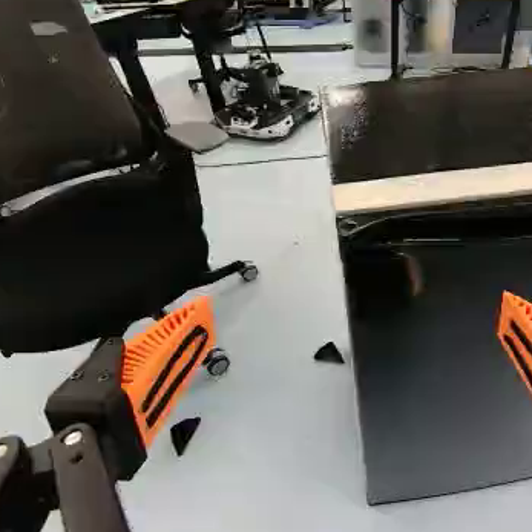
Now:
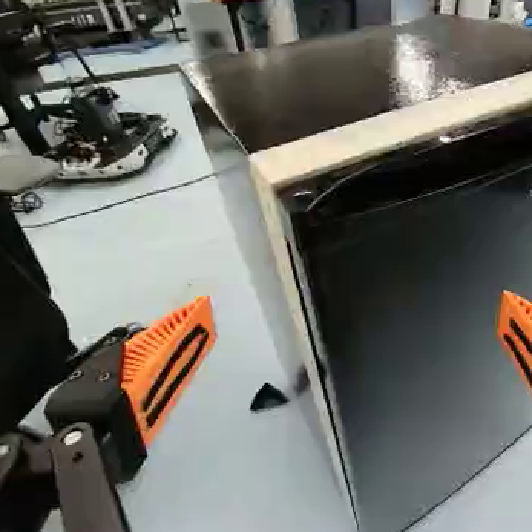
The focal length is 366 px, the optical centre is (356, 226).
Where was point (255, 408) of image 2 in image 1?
[317, 359]
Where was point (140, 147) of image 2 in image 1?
[288, 118]
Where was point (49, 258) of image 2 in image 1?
[205, 193]
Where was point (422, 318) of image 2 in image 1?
[433, 328]
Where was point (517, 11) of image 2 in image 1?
out of view
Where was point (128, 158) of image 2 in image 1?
[277, 125]
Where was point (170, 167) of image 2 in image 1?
[306, 140]
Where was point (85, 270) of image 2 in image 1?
[226, 209]
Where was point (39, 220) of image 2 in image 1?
[207, 161]
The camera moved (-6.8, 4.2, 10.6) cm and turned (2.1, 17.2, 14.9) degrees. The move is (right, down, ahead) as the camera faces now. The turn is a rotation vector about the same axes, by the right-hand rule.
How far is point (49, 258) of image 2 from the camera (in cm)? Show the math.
Same point in image 1: (205, 193)
Lens distortion: small
With the camera's turn undone = (205, 193) rotated by (-2.1, -17.2, -14.9) degrees = (52, 265)
Disparity in y = 265 - 258 = 7 px, too small to triangulate
Depth ~ 142.1 cm
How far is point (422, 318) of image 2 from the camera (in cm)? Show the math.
Same point in image 1: (433, 328)
Lens distortion: small
With the camera's turn undone = (433, 328) rotated by (-2.1, -17.2, -14.9) degrees = (348, 331)
Disparity in x = 348 - 422 = -74 px
Pixels from centre = 348 - 356 = -8 px
Depth = (focal length * move right - pixels from centre * move ahead) / disparity = (366 * (-6.8) - (-8) * 10.6) / (-74) = (-2488.8 - (-84.8)) / (-74) = -2404 / (-74) = 32.5 cm
